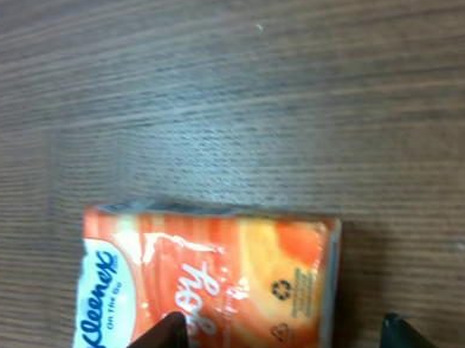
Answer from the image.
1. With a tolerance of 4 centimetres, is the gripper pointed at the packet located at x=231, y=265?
yes
